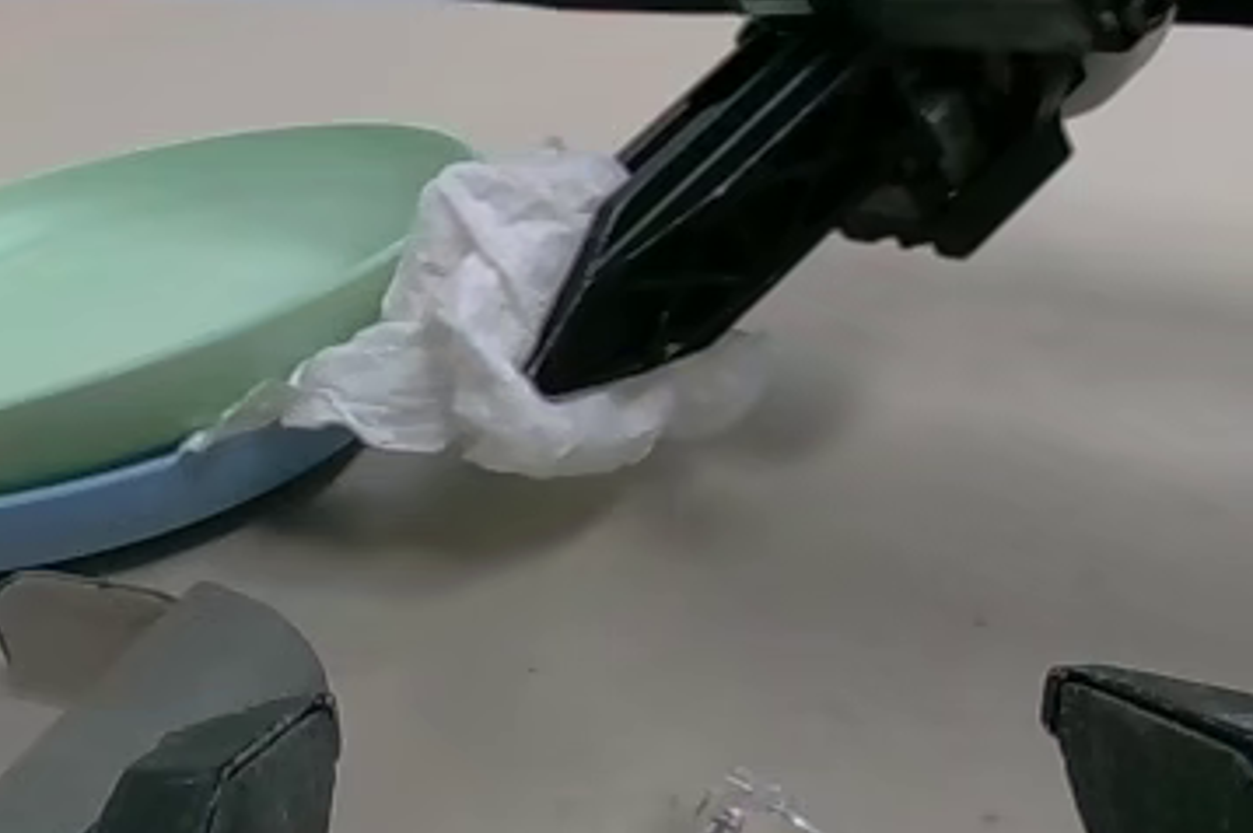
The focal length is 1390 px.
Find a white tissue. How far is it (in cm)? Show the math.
Location: (428, 379)
Opposite edges: (475, 463), (500, 163)
Size in pixels = sqrt((500 - 475)**2 + (463 - 163)**2) = 301 px
Physical size ~ 5.2 cm
Distance from the camera = focal length * physical size / size in pixels = 1390 * 5.2 / 301 = 24.0 cm
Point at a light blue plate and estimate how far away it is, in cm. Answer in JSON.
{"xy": [131, 502], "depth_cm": 25.5}
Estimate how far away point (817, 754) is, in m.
0.204
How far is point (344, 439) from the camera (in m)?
0.280
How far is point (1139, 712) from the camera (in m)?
0.092
